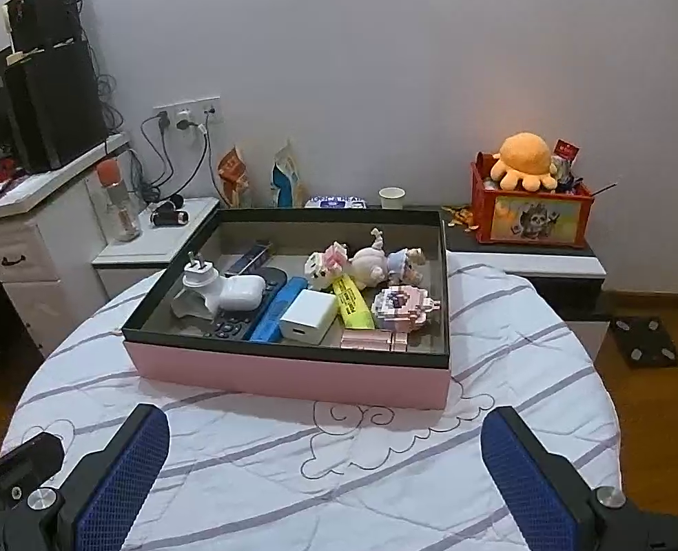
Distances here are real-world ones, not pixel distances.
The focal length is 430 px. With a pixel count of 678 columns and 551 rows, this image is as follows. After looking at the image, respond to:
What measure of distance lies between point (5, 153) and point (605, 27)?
2141 mm

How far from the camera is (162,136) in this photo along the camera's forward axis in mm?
1283

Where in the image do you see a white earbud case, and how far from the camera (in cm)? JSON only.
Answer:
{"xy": [239, 293], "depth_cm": 40.1}

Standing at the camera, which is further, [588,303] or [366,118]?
[366,118]

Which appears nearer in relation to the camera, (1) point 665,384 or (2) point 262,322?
(2) point 262,322

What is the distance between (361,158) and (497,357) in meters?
1.017

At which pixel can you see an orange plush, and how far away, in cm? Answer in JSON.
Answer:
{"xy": [527, 158], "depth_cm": 100.4}

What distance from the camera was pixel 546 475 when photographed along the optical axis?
0.078m

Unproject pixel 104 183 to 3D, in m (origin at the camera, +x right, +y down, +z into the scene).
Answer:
(-0.679, -0.275, 1.085)

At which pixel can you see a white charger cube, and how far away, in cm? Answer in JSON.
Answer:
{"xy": [308, 314], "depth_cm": 38.8}

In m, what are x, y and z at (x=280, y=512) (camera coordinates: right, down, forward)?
(-0.039, 0.159, 0.253)

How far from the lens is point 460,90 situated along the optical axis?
1.114 metres

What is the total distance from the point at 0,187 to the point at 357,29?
3.862ft

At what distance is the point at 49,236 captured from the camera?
0.956 m

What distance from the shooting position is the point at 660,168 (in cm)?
110.4

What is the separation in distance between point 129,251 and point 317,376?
1043 mm

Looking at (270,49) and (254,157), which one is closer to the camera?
(270,49)

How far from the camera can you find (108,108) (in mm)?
1250

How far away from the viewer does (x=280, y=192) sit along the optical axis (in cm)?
120.3

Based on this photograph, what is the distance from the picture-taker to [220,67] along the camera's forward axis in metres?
1.153
